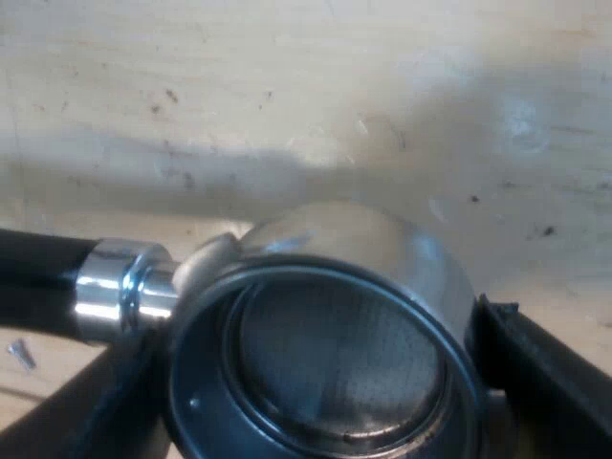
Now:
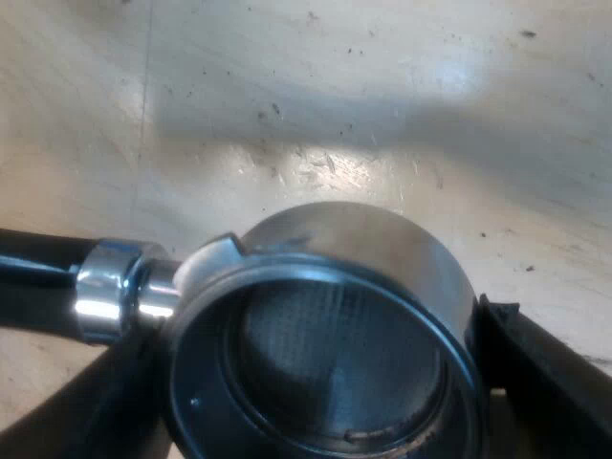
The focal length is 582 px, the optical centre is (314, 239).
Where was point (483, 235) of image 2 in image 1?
[474, 199]
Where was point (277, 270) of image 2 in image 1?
moved
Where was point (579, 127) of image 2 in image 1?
[570, 19]
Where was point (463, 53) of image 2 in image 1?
out of view
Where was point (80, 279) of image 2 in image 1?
moved
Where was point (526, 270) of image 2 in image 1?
[543, 235]
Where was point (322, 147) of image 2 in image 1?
[240, 132]
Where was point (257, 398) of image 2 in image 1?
moved
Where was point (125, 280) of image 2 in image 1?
moved
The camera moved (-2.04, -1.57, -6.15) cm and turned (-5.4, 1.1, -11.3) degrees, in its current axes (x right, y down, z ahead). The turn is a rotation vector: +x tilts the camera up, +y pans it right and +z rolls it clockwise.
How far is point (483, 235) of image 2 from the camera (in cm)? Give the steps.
Same point in image 1: (474, 199)
Lens distortion: small
With the camera's turn undone = (474, 199) rotated by (5.4, -1.1, 11.3) degrees = (474, 175)
Disparity in y = 175 − 235 = -60 px
Pixels from centre = 175 − 239 = -64 px
Depth = (focal length × move down − pixels from centre × move ahead) ÷ disparity = (582 × (-1.57) − (-64) × (-6.15)) ÷ (-60) = (-913.74 − 393.6) ÷ (-60) = -1307.34 ÷ (-60) = 21.8 cm
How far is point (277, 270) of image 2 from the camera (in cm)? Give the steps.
Same point in image 1: it moved, so can't triangulate
Estimated depth ≈ 9.6 cm
